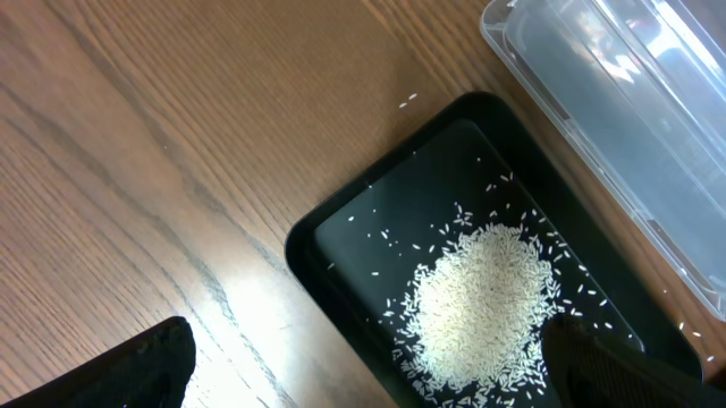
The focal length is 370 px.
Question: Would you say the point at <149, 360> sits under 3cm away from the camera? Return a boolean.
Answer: False

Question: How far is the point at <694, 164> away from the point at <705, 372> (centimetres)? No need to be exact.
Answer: About 17cm.

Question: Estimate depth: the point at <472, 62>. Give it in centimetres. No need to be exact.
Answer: About 29cm.

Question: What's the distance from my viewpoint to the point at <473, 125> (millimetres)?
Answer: About 290mm.

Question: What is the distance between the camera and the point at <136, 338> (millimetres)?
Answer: About 78mm.

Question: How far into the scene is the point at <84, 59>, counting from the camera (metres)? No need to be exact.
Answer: About 0.28m.

